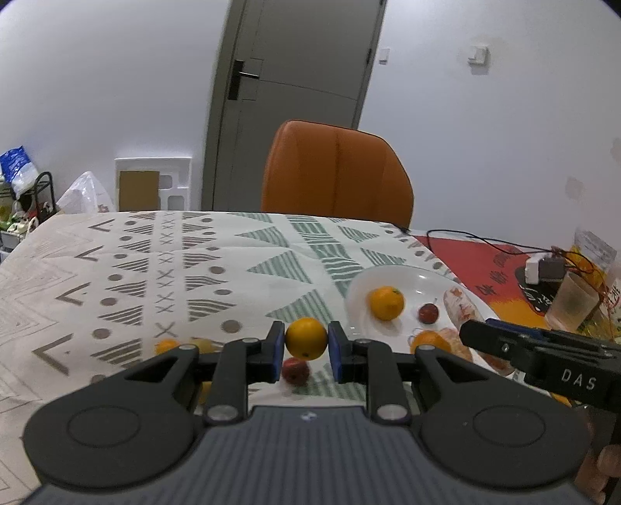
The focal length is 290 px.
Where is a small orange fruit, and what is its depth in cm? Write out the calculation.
Position in the image: (387, 302)
Edge pixels: (370, 311), (402, 295)
Size in the image = sqrt((402 - 370)^2 + (311 - 295)^2) = 36 px
Real size ≈ 3.9 cm
Depth = focal length * real size / size in the image = 290 * 3.9 / 36 = 31.4 cm
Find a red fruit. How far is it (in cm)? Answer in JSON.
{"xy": [296, 370], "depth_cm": 21.9}
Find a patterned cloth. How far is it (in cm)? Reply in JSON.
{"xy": [93, 290], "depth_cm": 25.0}
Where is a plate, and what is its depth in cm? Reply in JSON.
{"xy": [421, 286], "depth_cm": 34.9}
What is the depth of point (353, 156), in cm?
79.4
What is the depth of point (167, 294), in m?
0.276
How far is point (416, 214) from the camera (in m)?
1.236
